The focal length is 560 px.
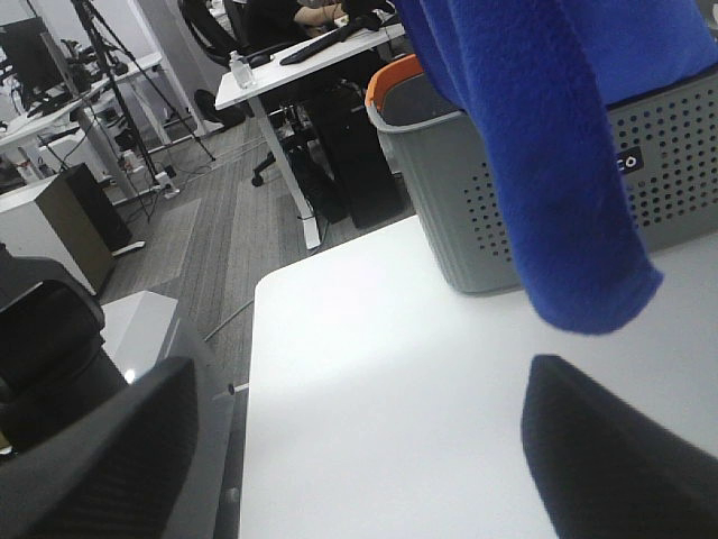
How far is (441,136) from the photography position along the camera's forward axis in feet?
1.50

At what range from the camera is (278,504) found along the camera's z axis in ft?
1.43

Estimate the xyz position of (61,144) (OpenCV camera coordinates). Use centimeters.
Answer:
(-178.2, -63.2, 339.0)

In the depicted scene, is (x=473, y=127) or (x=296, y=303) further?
(x=296, y=303)

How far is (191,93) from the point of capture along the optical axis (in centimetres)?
449.0

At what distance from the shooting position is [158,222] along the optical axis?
10.500 feet

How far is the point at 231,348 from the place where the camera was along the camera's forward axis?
1858 millimetres

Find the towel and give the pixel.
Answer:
(540,134)

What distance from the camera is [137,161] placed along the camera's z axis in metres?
3.92

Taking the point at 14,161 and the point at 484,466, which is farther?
the point at 14,161

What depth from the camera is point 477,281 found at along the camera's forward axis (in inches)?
21.34

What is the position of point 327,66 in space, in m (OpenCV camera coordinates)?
(-0.117, -0.668, 2.054)

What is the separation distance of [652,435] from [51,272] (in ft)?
1.48

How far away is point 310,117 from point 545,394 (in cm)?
206.5

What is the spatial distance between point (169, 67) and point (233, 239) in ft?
7.78

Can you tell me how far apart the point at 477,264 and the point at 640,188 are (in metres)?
0.15

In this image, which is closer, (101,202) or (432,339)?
(432,339)

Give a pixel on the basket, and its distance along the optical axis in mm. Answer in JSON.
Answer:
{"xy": [674, 191], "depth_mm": 476}

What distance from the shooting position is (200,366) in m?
1.37
